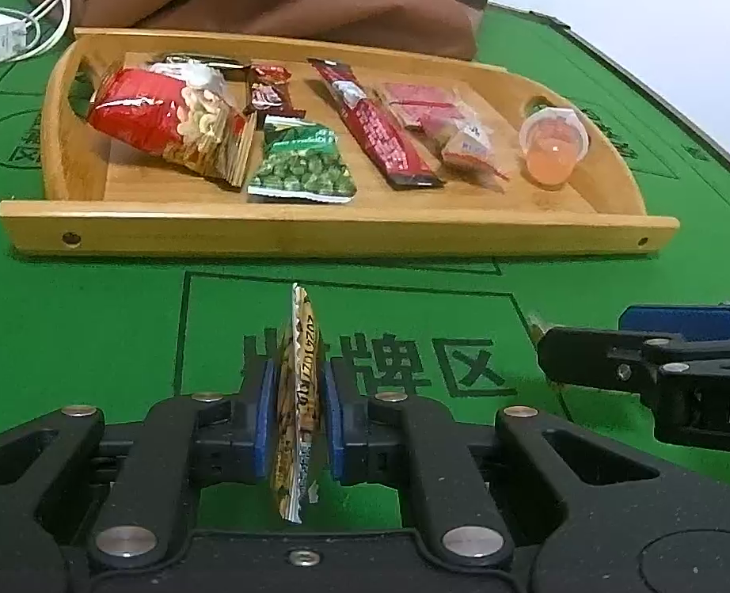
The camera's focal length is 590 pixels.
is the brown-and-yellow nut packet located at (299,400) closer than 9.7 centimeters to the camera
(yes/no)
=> no
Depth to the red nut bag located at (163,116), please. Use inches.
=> 10.4 inches
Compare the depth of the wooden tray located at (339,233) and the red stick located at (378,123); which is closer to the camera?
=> the wooden tray
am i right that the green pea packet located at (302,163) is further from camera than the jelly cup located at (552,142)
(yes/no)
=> no
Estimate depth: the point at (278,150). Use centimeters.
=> 27.9 centimeters
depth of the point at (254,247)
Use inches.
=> 10.1 inches
